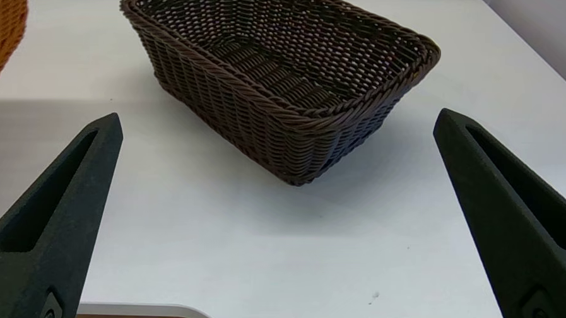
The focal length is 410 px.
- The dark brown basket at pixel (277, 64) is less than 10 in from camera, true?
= no
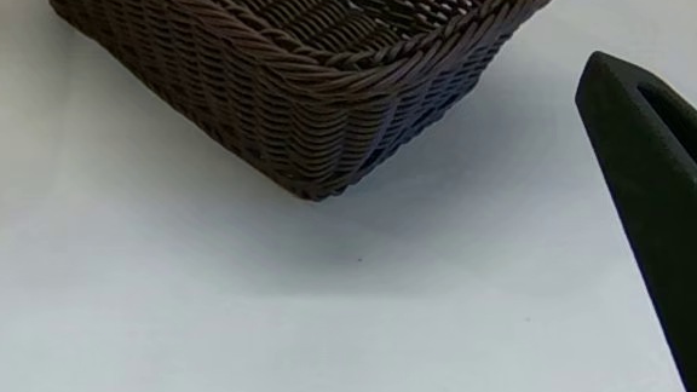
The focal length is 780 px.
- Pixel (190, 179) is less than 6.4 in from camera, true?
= no
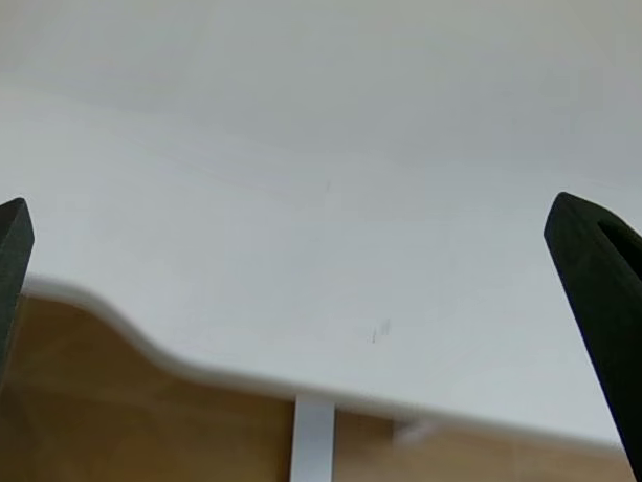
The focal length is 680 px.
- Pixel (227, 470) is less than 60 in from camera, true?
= yes
